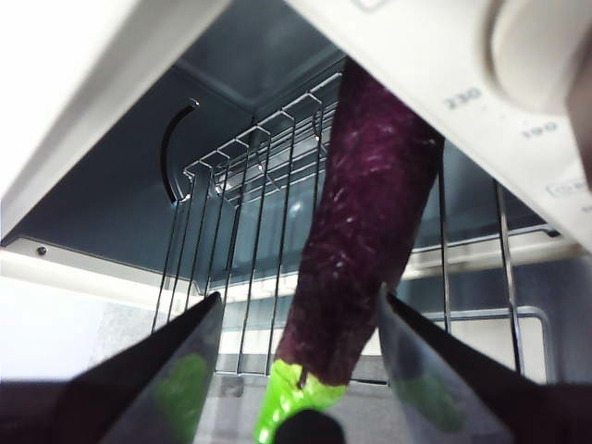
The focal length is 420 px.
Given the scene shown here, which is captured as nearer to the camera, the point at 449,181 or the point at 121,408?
the point at 121,408

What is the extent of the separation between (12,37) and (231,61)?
25.5cm

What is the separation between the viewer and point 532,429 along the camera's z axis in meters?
0.062

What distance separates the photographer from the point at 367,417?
0.240m

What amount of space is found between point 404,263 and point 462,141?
59 mm

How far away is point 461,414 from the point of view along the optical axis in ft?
0.267

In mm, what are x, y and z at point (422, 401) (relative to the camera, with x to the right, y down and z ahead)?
(28, 43, 99)

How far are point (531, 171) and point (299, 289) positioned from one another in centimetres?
7.6

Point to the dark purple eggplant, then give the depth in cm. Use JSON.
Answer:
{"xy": [370, 223], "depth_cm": 13.0}

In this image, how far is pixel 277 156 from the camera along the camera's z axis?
344 millimetres

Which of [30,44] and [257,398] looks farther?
[257,398]

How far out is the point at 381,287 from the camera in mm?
128

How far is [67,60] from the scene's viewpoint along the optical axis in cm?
8.4

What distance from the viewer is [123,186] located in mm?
312

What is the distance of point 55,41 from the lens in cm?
8.1

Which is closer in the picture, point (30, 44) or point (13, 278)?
point (30, 44)

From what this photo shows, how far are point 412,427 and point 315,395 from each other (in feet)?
0.092

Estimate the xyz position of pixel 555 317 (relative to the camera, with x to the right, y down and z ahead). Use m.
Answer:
(0.108, 0.042, 0.180)
